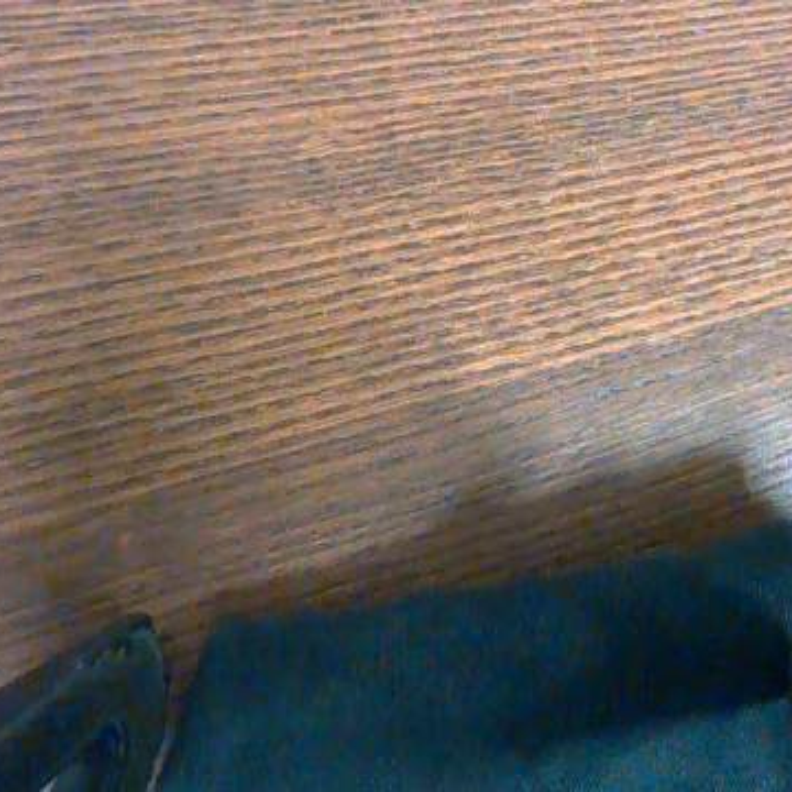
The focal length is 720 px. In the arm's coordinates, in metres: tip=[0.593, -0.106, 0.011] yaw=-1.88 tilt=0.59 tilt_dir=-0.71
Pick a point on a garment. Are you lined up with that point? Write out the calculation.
Garment: pixel (590, 680)
Spot straight below the gripper: (464, 640)
Gap right in the picture ≈ 0.017 m
Gap up in the picture ≈ -0.005 m
Picture right, in the arm's axes = (cos(yaw), sin(yaw)) = (cos(-1.88), sin(-1.88)) = (-0.304, -0.953)
Picture up, in the arm's axes = (-sin(yaw), cos(yaw)) = (0.953, -0.304)
Move = gap right * picture right + gap up * picture up = 0.017 * (-0.304, -0.953) + (-0.005) * (0.953, -0.304) = (-0.010, -0.015) m
Target = tip + move = (0.593, -0.106) + (-0.010, -0.015) = (0.583, -0.121) m
Distance to move = sqrt((-0.010)^2 + (-0.015)^2) = 0.018 m
Lined up (within 0.02 m)? 0.018 < 0.02, so yes
